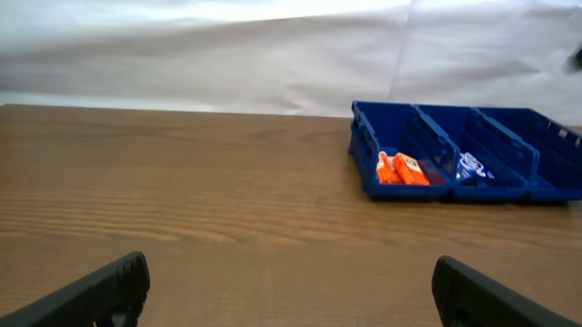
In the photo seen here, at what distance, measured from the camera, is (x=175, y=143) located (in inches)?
19.29

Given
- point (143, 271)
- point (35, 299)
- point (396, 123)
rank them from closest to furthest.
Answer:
point (143, 271) < point (35, 299) < point (396, 123)

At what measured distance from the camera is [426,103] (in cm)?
57.4

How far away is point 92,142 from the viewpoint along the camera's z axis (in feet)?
1.566

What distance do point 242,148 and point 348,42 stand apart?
261mm

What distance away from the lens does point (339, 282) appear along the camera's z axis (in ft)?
0.927

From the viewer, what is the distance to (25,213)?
0.336 meters

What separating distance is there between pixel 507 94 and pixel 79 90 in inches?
32.51

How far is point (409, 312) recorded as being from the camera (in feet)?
0.855

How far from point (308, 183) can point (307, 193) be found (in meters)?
0.025

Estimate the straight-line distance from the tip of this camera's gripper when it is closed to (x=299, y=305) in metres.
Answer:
0.188

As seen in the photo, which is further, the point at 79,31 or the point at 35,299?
the point at 79,31

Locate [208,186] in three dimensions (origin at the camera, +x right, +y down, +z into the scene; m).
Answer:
(-0.102, 0.030, 0.398)

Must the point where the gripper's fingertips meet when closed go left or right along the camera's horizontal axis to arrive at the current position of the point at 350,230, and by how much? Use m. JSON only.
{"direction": "right", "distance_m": 0.077}

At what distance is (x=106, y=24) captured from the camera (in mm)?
498

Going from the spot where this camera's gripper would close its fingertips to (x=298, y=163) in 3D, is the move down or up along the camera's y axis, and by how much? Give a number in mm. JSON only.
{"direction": "up", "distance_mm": 38}

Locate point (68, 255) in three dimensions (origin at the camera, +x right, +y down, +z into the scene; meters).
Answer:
(-0.215, 0.091, 0.291)

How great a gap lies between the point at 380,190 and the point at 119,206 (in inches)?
12.57

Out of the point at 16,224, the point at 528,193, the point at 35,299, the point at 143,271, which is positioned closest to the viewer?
the point at 143,271

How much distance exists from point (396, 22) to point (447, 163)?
0.898ft

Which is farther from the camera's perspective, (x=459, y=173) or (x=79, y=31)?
(x=79, y=31)

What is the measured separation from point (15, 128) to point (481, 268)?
0.715 metres

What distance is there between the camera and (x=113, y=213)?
346 millimetres

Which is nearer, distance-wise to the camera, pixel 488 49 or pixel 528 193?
pixel 528 193

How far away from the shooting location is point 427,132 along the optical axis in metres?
0.403

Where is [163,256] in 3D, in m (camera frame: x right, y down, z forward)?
(-0.123, 0.094, 0.298)

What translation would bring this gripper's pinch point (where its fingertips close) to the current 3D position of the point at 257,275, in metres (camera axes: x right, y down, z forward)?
(-0.026, 0.072, 0.188)
